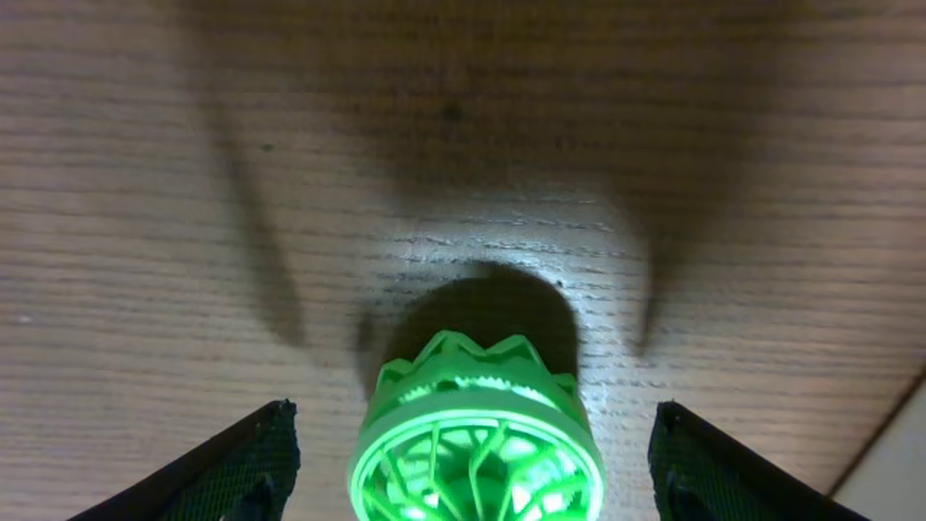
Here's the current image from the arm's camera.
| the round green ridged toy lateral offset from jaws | 3 mm to the right. |
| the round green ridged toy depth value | 85 mm. |
